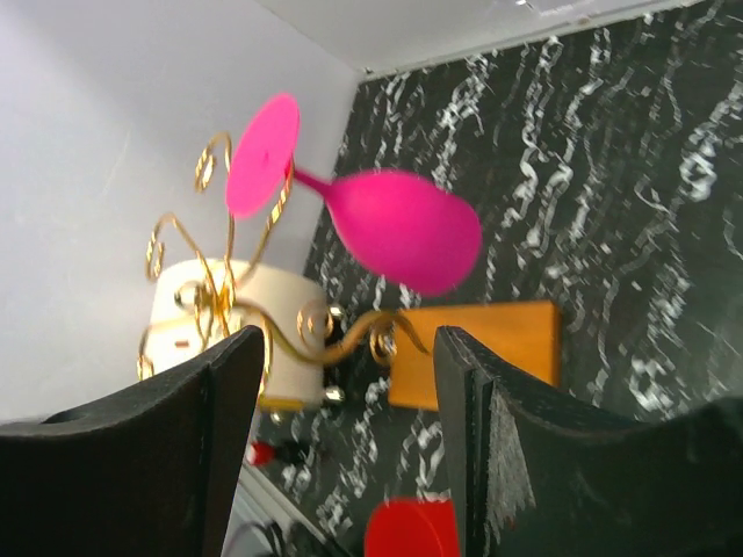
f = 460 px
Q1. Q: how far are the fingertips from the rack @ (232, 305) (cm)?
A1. 19.6

